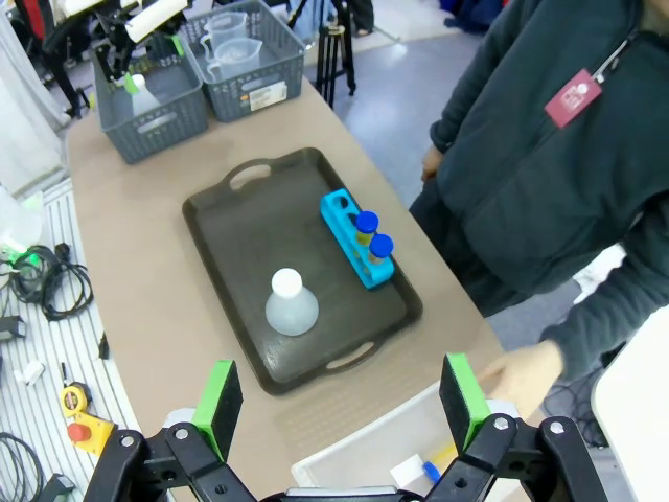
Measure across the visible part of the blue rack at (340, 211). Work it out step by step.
Real size ≈ 17.3 cm
Opposite edges: (330, 193), (383, 281)
Size in pixels = √((383 − 330)² + (281 − 193)²) = 103 px
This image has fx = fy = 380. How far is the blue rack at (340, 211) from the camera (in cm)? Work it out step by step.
Depth = focal length × real size / size in pixels = 380 × 17.3 / 103 = 63.8 cm
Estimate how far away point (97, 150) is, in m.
0.733
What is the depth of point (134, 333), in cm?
58.1
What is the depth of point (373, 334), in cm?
60.3
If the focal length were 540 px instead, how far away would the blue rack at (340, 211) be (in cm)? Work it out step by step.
Depth = focal length × real size / size in pixels = 540 × 17.3 / 103 = 90.7 cm
